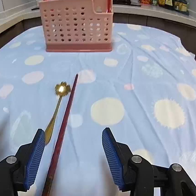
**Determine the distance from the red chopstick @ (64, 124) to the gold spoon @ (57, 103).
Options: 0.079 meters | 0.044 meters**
0.044 meters

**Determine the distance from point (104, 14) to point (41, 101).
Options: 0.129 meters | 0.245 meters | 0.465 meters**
0.245 meters

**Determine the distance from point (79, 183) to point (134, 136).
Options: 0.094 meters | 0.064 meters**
0.094 meters

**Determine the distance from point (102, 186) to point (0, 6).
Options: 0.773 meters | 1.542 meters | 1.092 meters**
1.092 meters

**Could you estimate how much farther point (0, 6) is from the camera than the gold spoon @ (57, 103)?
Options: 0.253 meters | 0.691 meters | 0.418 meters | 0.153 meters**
0.418 meters

